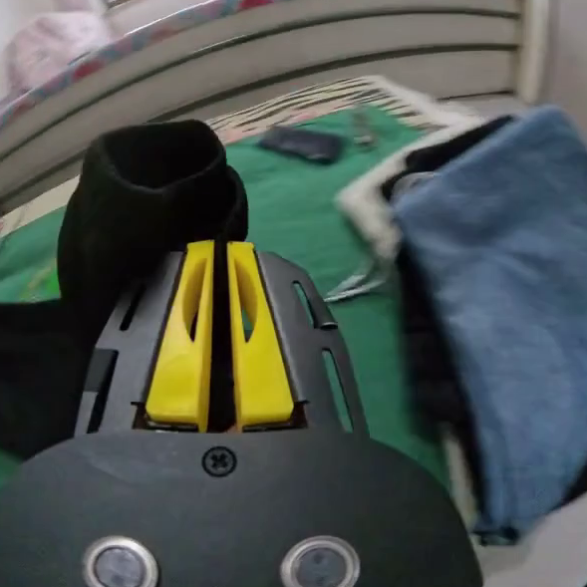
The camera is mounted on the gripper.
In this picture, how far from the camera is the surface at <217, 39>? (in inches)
38.0 in from the camera.
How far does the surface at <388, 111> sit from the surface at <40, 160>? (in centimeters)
Around 190.9 cm.
